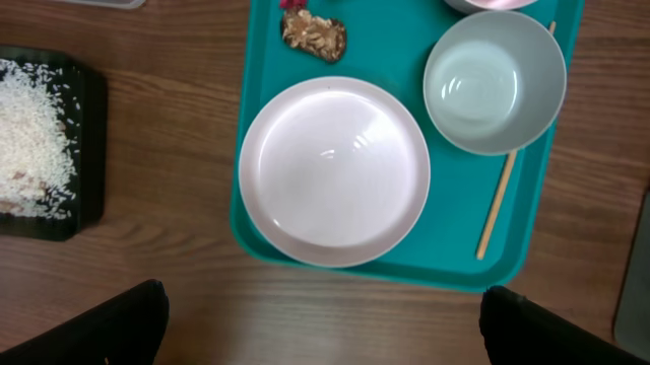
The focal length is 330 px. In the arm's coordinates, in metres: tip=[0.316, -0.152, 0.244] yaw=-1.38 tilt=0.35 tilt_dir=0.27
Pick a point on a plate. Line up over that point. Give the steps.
Plate: at (335, 173)
Going straight down, the gripper lands at: (331, 190)
Error right in the image ≈ 0.003 m
Error up in the image ≈ 0.017 m
Image right, in the arm's axes = (cos(yaw), sin(yaw)) = (cos(-1.38), sin(-1.38)) = (0.190, -0.982)
Image up, in the arm's axes = (-sin(yaw), cos(yaw)) = (0.982, 0.190)
Move = error right · image right + error up · image up = 0.003 · (0.190, -0.982) + 0.017 · (0.982, 0.190) = (0.017, 0.000) m
New position = tip + move = (0.316, -0.152) + (0.017, 0.000) = (0.333, -0.152) m
Length of the move = √(0.017² + 0.000²) = 0.017 m
Already lined up (within 0.02 m)? 0.017 < 0.02, so yes
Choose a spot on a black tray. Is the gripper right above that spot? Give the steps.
Black tray: at (84, 80)
Going straight down, the gripper lands at: (331, 190)
Error right in the image ≈ -0.236 m
Error up in the image ≈ 0.104 m
Image right, in the arm's axes = (cos(yaw), sin(yaw)) = (cos(-1.38), sin(-1.38)) = (0.190, -0.982)
Image up, in the arm's axes = (-sin(yaw), cos(yaw)) = (0.982, 0.190)
Move = error right · image right + error up · image up = -0.236 · (0.190, -0.982) + 0.104 · (0.982, 0.190) = (0.057, 0.252) m
New position = tip + move = (0.316, -0.152) + (0.057, 0.252) = (0.373, 0.100) m
Length of the move = √(0.057² + 0.252²) = 0.258 m
Lined up (within 0.02 m)? 0.258 ≥ 0.02, so no
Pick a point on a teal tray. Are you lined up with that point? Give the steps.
Teal tray: at (396, 28)
Going straight down, the gripper lands at: (331, 190)
Error right in the image ≈ 0.061 m
Error up in the image ≈ 0.160 m
Image right, in the arm's axes = (cos(yaw), sin(yaw)) = (cos(-1.38), sin(-1.38)) = (0.190, -0.982)
Image up, in the arm's axes = (-sin(yaw), cos(yaw)) = (0.982, 0.190)
Move = error right · image right + error up · image up = 0.061 · (0.190, -0.982) + 0.160 · (0.982, 0.190) = (0.169, -0.030) m
New position = tip + move = (0.316, -0.152) + (0.169, -0.030) = (0.485, -0.182) m
Length of the move = √(0.169² + (-0.030)²) = 0.172 m
Lined up (within 0.02 m)? 0.172 ≥ 0.02, so no
